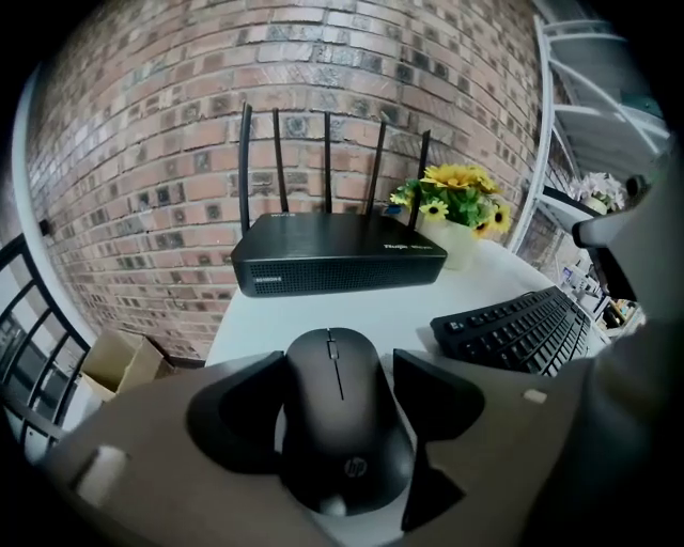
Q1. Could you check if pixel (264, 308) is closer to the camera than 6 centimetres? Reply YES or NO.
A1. NO

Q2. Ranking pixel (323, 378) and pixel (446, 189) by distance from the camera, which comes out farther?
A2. pixel (446, 189)

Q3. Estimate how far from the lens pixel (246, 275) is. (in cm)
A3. 13.2 centimetres

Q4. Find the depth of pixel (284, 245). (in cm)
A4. 15.5 centimetres

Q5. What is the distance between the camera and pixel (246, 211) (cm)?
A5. 19.9 centimetres

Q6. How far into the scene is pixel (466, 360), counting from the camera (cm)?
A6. 8.4 centimetres

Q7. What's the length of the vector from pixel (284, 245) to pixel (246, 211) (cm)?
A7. 10.7 centimetres

